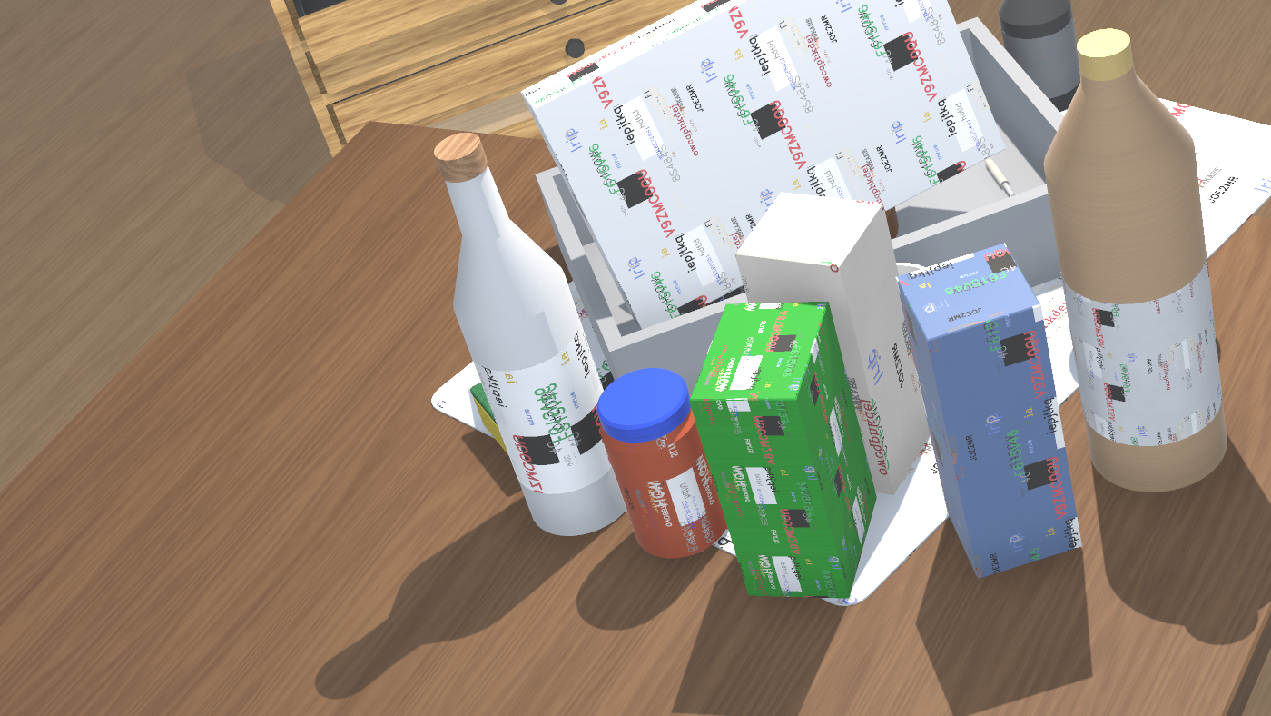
Input: whats closer to the camera the bottle at <1135, 276> or the box at <753, 129>
Output: bottle
Input: What is the distance between the camera and the plug at <999, 175>? I need it in meters. Just the number.
Output: 1.67
Input: Is the surface at <599, 310> at less than 3.4 meters from the camera? Return a boolean.
Output: True
Input: How much distance separates the camera from the surface at <93, 584>? I need it in meters. Just the number.
Output: 1.58
Input: What's the distance between the bottle at <1135, 276> and the surface at <490, 243>? I need it in meters. Just the number.
Output: 0.40
